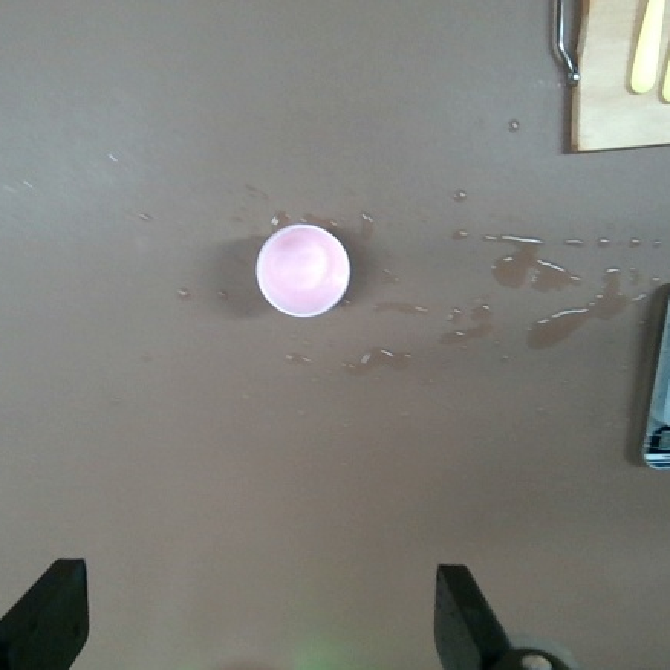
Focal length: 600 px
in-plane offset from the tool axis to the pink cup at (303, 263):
right: 1.3 centimetres / up: 12.7 centimetres
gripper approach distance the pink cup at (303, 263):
37.7 centimetres
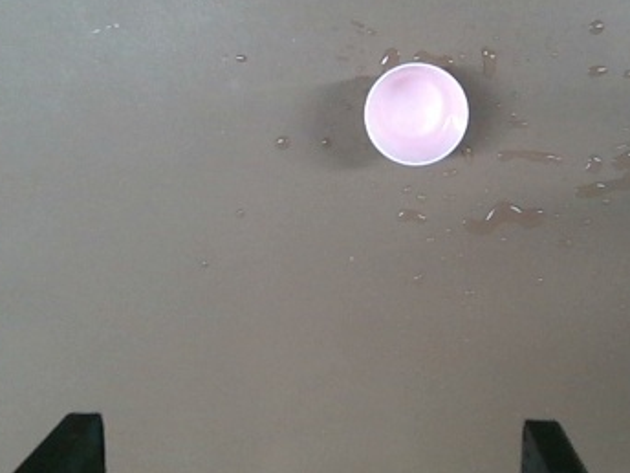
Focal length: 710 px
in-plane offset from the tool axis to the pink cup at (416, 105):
right: 5.6 centimetres / up: 9.5 centimetres
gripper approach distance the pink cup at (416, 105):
42.1 centimetres
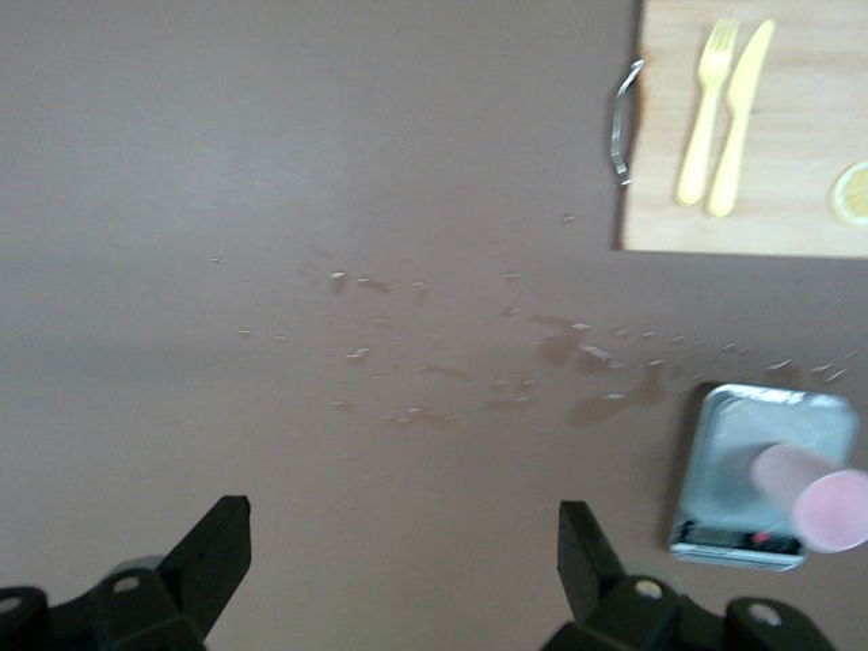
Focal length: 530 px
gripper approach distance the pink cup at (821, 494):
27.3 centimetres
